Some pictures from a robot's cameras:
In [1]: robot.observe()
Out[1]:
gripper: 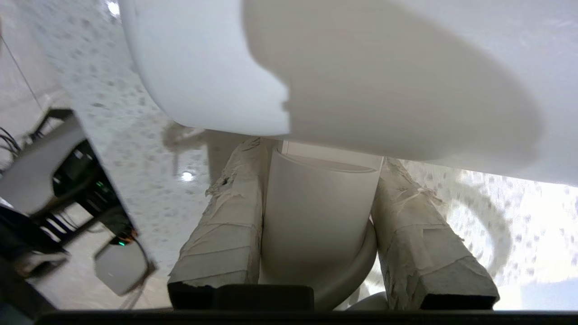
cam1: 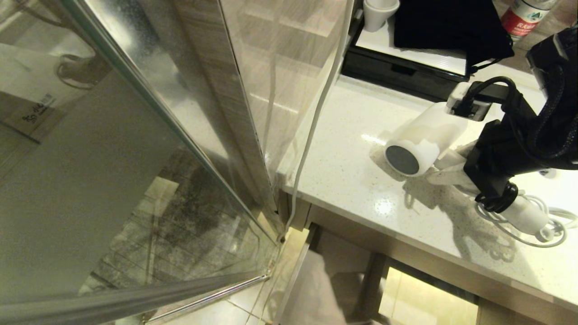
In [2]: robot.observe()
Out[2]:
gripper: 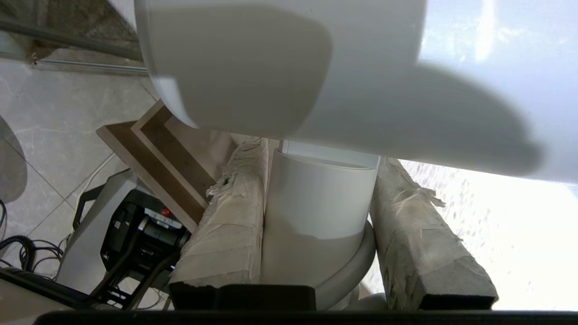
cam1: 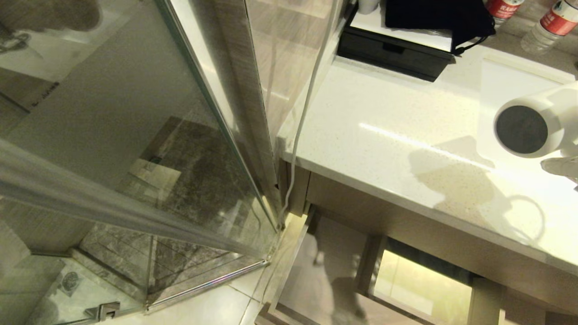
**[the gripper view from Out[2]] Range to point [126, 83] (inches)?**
41.2

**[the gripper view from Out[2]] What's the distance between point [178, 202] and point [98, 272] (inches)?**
18.8

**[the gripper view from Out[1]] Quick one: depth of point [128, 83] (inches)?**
5.8

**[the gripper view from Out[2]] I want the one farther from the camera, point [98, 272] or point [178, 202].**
point [98, 272]

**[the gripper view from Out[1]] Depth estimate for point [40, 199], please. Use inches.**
33.9

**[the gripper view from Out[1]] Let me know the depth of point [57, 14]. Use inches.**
5.4

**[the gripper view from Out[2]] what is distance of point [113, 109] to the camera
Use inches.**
42.1

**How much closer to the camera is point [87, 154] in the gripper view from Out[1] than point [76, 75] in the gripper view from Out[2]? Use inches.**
9.1

